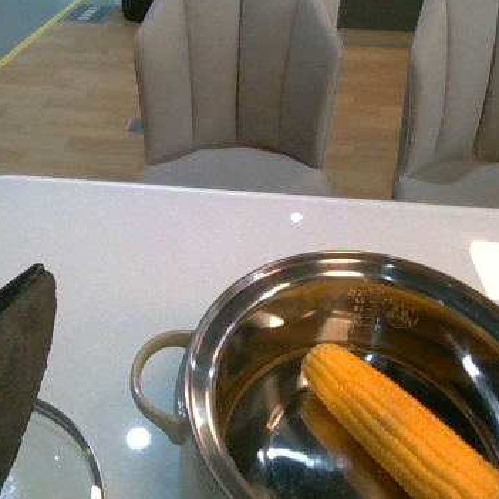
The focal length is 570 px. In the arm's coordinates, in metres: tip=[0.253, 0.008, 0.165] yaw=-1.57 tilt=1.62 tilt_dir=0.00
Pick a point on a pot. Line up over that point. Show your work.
Pot: at (206, 391)
Spot straight below the gripper: below the image
Error right in the image ≈ -0.018 m
Error up in the image ≈ 0.172 m
Image right, in the arm's axes = (cos(yaw), sin(yaw)) = (cos(-1.57), sin(-1.57)) = (0.001, -1.000)
Image up, in the arm's axes = (-sin(yaw), cos(yaw)) = (1.000, 0.001)
Move = error right · image right + error up · image up = -0.018 · (0.001, -1.000) + 0.172 · (1.000, 0.001) = (0.172, 0.018) m
Target = tip + move = (0.253, 0.008) + (0.172, 0.018) = (0.425, 0.026) m
Length of the move = √(0.172² + 0.018²) = 0.173 m
Already lined up (within 0.02 m)? 0.173 ≥ 0.02, so no
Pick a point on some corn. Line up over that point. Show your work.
Corn: at (407, 438)
Spot straight below the gripper: below the image
Error right in the image ≈ 0.116 m
Error up in the image ≈ 0.172 m
Image right, in the arm's axes = (cos(yaw), sin(yaw)) = (cos(-1.57), sin(-1.57)) = (0.001, -1.000)
Image up, in the arm's axes = (-sin(yaw), cos(yaw)) = (1.000, 0.001)
Move = error right · image right + error up · image up = 0.116 · (0.001, -1.000) + 0.172 · (1.000, 0.001) = (0.172, -0.116) m
Target = tip + move = (0.253, 0.008) + (0.172, -0.116) = (0.425, -0.108) m
Length of the move = √(0.172² + (-0.116)²) = 0.207 m
Already lined up (within 0.02 m)? 0.207 ≥ 0.02, so no
